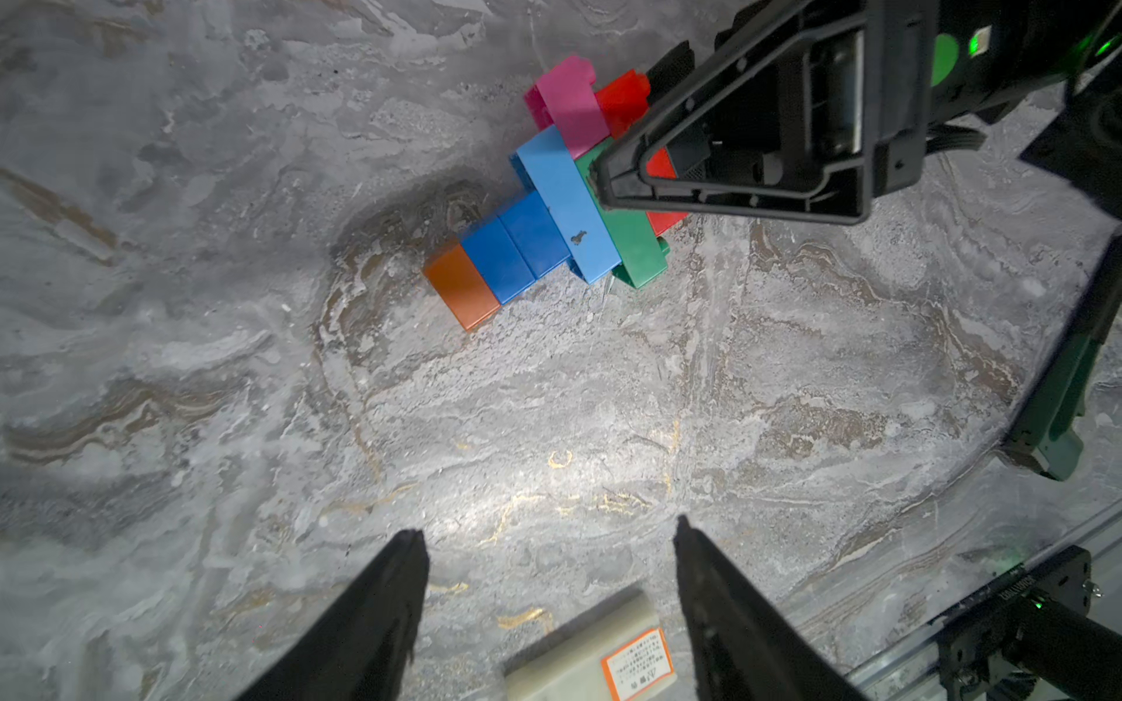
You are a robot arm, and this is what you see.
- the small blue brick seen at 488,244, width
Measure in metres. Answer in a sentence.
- It measures about 0.02 metres.
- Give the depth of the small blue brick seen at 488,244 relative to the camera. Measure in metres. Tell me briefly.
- Close to 0.17 metres.
